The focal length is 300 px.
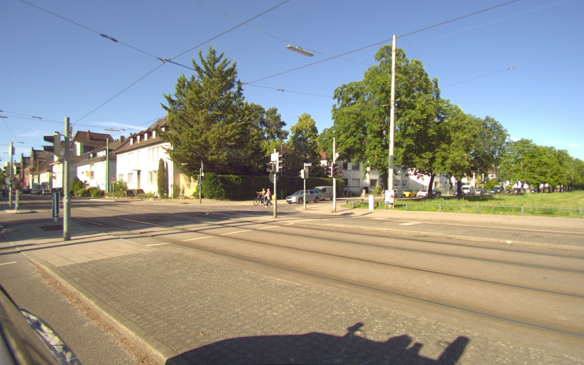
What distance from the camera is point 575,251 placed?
6.65 meters

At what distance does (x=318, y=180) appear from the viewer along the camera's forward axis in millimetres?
43741

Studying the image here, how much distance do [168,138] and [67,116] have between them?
23950 mm

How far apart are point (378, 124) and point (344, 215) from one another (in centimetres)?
842

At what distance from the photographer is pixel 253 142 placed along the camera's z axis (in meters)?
34.2

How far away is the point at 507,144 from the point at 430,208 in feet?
79.8

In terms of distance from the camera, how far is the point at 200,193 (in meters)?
31.1

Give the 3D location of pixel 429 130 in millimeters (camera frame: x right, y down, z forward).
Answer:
(10449, -3634, 22398)

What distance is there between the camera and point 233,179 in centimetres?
3398

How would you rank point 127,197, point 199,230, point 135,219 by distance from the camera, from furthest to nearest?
point 127,197, point 135,219, point 199,230

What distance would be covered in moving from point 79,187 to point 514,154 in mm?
94854

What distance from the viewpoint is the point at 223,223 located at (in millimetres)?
12614

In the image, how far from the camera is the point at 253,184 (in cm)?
3608

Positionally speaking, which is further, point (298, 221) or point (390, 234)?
point (298, 221)

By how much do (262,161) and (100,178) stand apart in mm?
40493

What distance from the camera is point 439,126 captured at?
85.5 ft

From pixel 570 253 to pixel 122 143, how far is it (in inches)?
2841

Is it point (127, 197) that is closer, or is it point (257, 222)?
point (257, 222)

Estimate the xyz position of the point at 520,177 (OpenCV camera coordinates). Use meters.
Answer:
(50.02, -0.80, 65.21)

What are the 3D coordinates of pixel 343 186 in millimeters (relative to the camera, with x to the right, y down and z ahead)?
(8931, 790, 48067)

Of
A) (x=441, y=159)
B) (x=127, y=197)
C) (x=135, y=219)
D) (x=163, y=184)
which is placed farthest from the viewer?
(x=127, y=197)

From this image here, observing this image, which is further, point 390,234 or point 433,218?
point 433,218

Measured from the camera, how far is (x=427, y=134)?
26.7 metres
